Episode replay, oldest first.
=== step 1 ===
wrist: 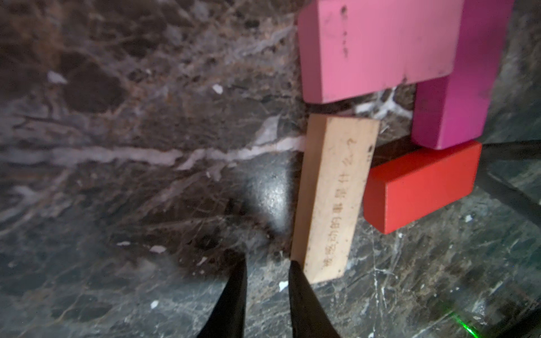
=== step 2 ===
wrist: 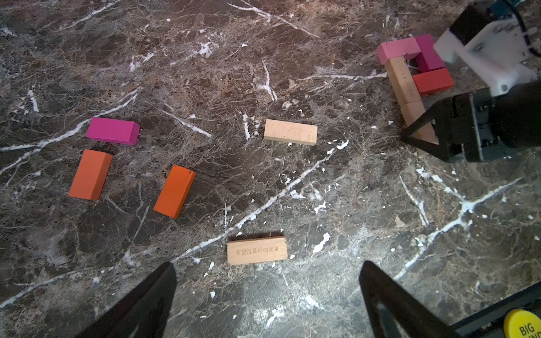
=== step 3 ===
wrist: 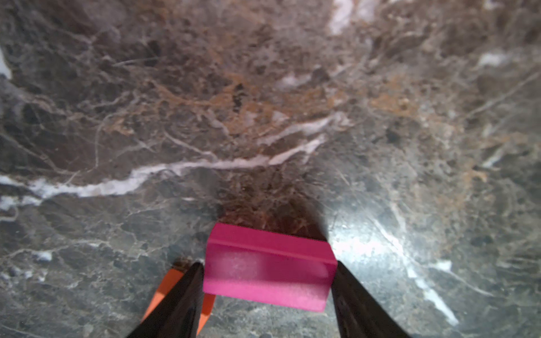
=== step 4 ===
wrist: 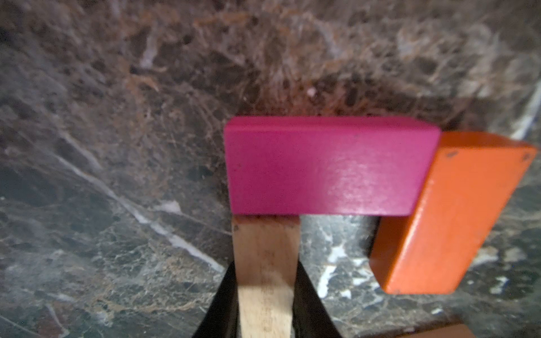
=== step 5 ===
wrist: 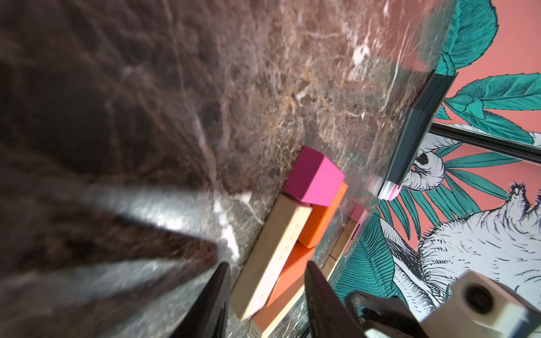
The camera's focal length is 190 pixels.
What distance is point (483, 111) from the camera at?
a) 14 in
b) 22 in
b
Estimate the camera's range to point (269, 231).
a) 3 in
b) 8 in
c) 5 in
c
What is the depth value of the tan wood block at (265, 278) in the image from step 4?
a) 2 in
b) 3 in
b
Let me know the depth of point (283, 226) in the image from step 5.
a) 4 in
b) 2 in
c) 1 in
a
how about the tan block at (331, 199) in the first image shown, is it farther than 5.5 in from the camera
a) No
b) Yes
a
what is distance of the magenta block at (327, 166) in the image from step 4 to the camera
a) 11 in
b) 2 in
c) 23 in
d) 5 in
b
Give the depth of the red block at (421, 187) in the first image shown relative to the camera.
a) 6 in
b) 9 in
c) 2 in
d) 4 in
d
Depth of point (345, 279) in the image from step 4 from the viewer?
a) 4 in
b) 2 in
a
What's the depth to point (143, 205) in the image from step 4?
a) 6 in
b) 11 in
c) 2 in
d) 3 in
d
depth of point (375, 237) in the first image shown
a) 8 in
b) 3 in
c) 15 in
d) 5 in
d
